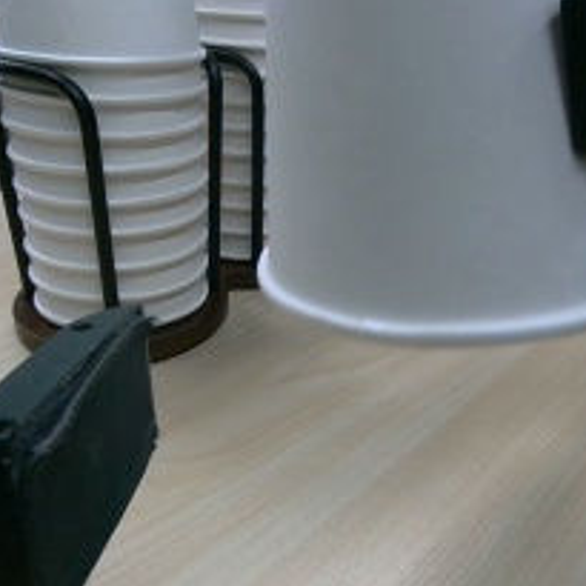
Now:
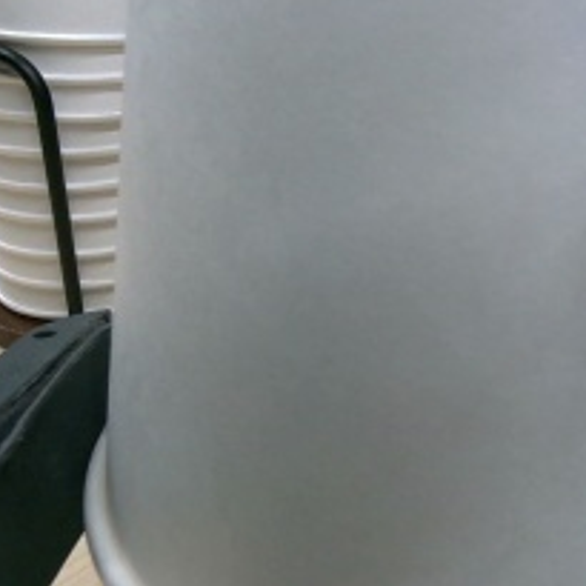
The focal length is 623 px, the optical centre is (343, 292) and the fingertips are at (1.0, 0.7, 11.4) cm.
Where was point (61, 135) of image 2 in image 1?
[104, 153]
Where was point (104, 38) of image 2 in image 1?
[146, 61]
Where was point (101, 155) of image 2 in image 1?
[141, 173]
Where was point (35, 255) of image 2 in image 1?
[76, 269]
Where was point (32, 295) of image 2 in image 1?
[71, 307]
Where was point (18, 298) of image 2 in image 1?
[57, 310]
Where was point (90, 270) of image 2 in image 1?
[128, 282]
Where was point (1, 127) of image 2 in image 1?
[46, 146]
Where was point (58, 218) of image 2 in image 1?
[99, 233]
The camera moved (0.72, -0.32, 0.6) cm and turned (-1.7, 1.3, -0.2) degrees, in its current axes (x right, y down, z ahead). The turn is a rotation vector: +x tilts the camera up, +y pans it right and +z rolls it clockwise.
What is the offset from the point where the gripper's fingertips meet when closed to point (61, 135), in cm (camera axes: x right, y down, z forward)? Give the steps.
Match in image 1: (104, 153)
Lens distortion: small
Without the rotation = (104, 153) rotated by (1.7, -1.3, 0.2) degrees = (86, 131)
Parallax in x = 86 - 61 = 25 px
Pixels from centre = 86 - 343 = -257 px
Depth = (focal length * move right - pixels from centre * move ahead) / parallax = (623 * 0.72 - (-257) * 0.6) / 25 = (448.56 - (-154.2)) / 25 = 602.76 / 25 = 24.1 cm
Right of the camera = (x - centre x) * depth / focal length = (61 - 343) * 24.1 / 623 = -10.9 cm
Down from the camera = (y - centre y) * depth / focal length = (135 - 292) * 24.1 / 623 = -6.1 cm
Offset = (right, down, depth) - fingertips = (-10.9, -6.1, 24.1) - (1.0, 0.7, 11.4) = (-11.9, -6.8, 12.7) cm
Would closing now pinch that exact spot? no
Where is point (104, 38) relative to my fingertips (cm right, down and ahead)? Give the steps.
Match in image 1: (146, 61)
Lens distortion: small
Without the rotation = (146, 61) rotated by (1.7, -1.3, 0.2) degrees = (129, 37)
Parallax in x = 129 - 104 = 25 px
Pixels from centre = 129 - 343 = -214 px
Depth = (focal length * move right - pixels from centre * move ahead) / parallax = (623 * 0.72 - (-214) * 0.6) / 25 = (448.56 - (-128.4)) / 25 = 576.96 / 25 = 23.1 cm
Right of the camera = (x - centre x) * depth / focal length = (104 - 343) * 23.1 / 623 = -8.9 cm
Down from the camera = (y - centre y) * depth / focal length = (38 - 292) * 23.1 / 623 = -9.4 cm
Offset = (right, down, depth) - fingertips = (-8.9, -9.4, 23.1) - (1.0, 0.7, 11.4) = (-9.9, -10.1, 11.7) cm
Would closing now pinch that exact spot? no
